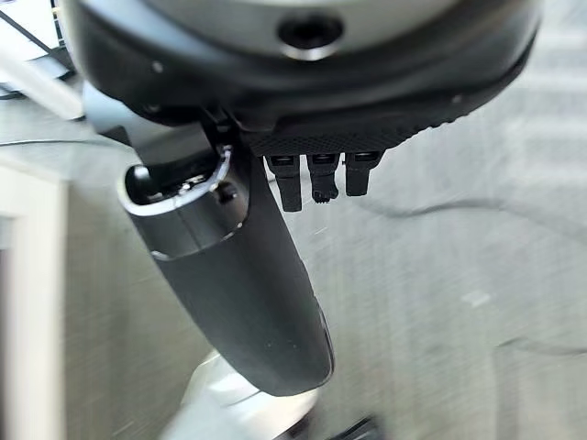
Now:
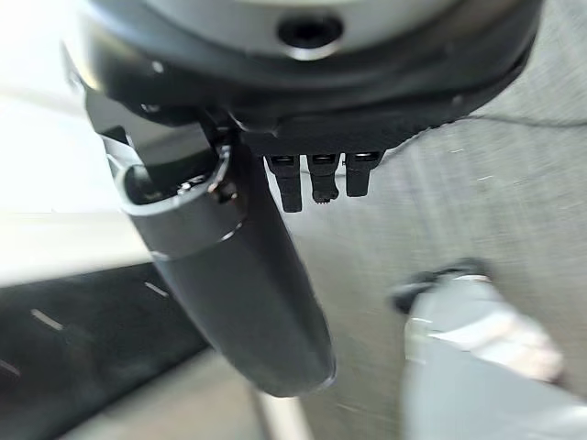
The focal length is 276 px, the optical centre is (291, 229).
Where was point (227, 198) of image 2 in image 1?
on the gripper
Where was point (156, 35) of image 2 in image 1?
on the gripper
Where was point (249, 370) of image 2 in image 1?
on the gripper
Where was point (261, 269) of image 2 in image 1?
on the gripper
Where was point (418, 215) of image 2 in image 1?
[304, 240]
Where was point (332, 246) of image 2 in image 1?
hidden
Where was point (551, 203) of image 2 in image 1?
[405, 256]
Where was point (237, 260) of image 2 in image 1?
on the gripper
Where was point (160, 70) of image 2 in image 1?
on the gripper
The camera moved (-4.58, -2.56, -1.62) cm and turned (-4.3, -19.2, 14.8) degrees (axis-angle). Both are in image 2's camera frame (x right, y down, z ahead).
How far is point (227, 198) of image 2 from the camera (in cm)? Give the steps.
Same point in image 1: it moves with the camera, so can't triangulate
Depth by eye ≈ 6.4 cm
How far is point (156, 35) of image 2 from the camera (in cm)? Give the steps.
Same point in image 1: it moves with the camera, so can't triangulate
Depth by eye ≈ 4.2 cm
